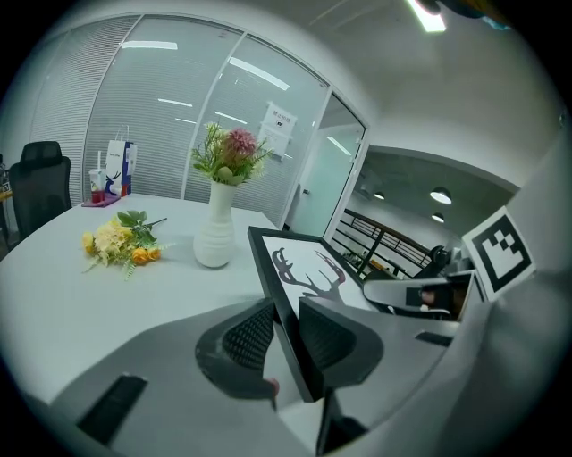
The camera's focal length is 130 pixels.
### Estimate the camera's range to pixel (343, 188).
200 cm

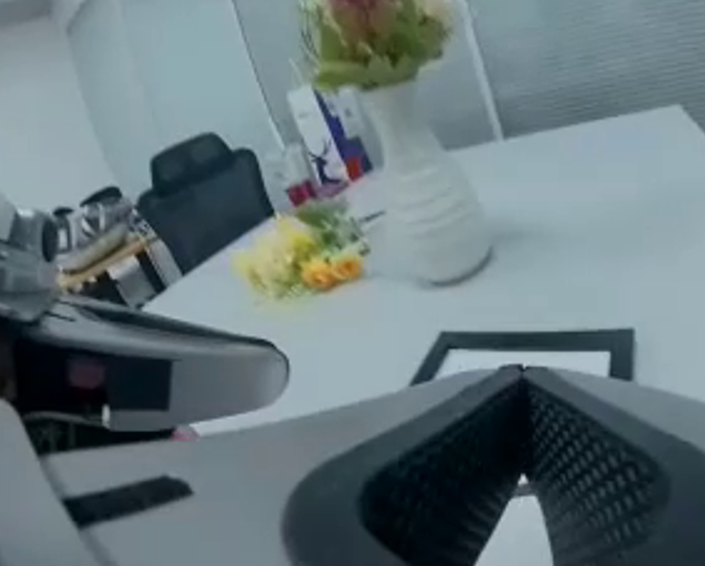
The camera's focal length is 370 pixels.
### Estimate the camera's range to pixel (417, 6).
27 cm

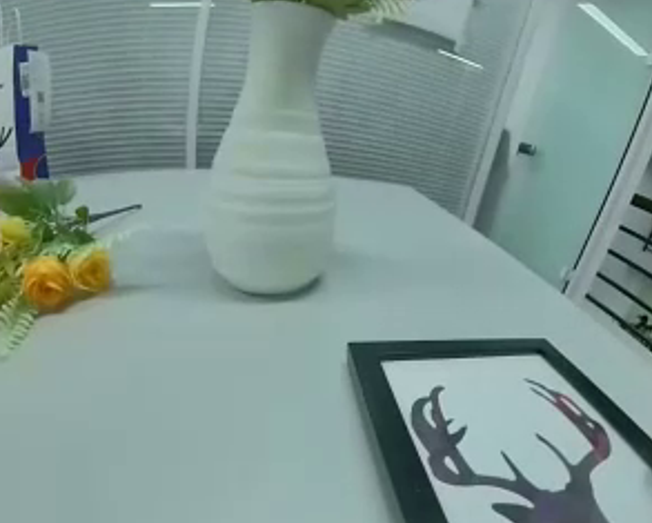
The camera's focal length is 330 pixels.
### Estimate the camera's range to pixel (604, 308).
181 cm

